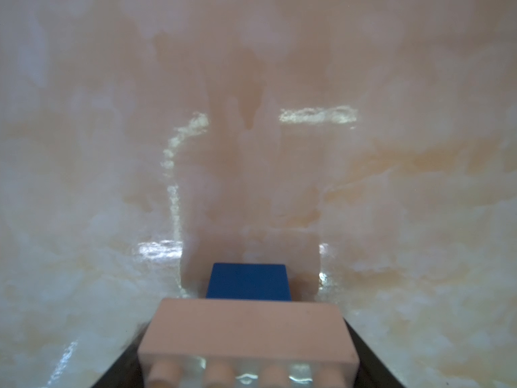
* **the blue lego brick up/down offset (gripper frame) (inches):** up: 0.7
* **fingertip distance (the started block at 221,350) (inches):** 1.5
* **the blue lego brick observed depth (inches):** 3.6
